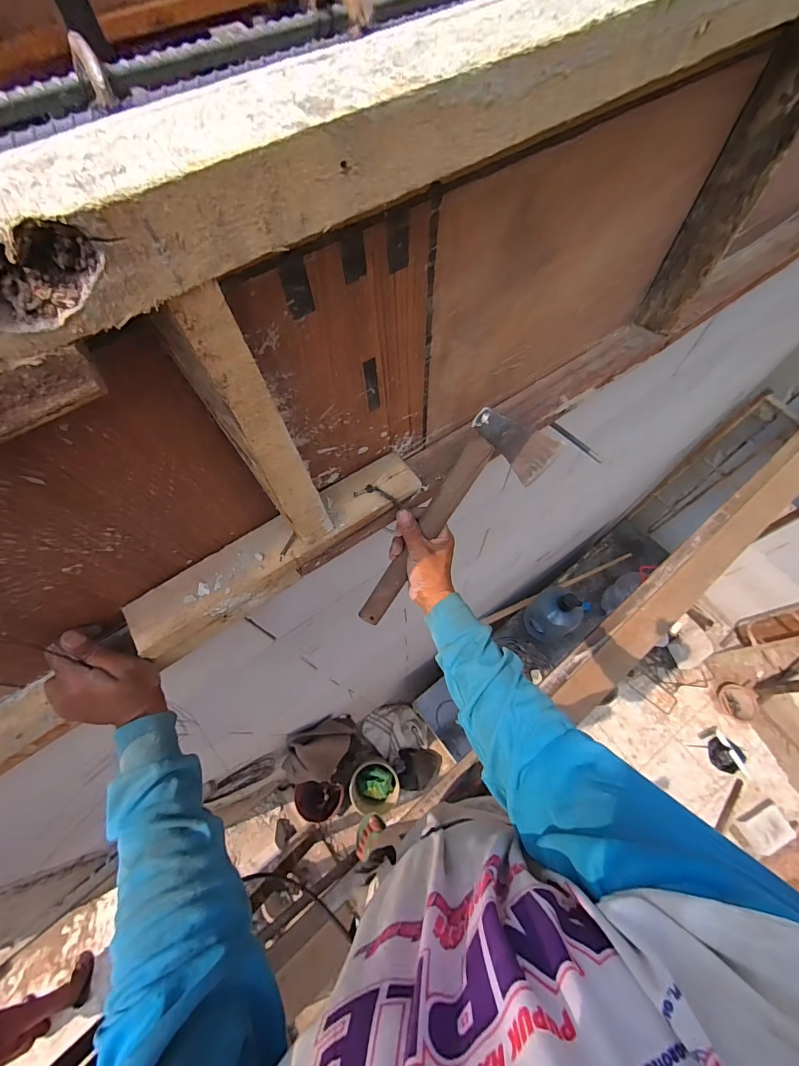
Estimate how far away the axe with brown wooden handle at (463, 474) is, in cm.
52.2
